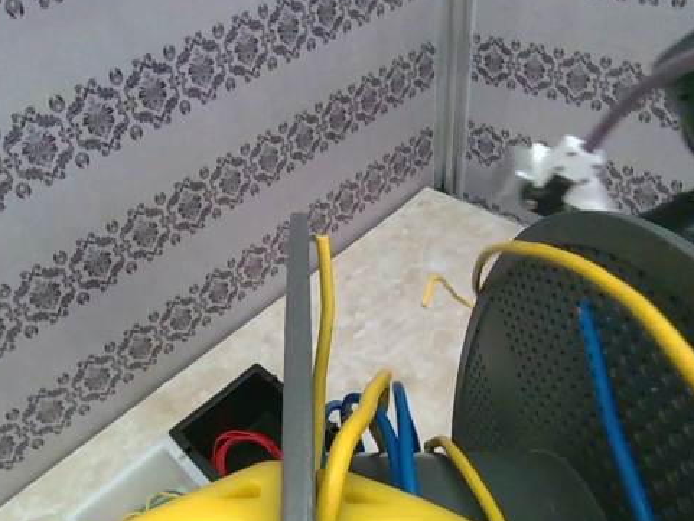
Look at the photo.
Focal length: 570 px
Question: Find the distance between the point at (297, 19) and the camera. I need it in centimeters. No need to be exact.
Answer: Around 64 centimeters.

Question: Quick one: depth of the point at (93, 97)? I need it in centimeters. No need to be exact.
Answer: Close to 50 centimeters.

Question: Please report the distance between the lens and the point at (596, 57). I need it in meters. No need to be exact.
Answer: Around 0.73 meters.

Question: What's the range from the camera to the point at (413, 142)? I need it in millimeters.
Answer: Close to 898 millimeters.

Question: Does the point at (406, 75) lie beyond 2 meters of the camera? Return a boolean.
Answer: False

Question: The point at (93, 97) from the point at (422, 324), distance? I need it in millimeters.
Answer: 465 millimeters or so.

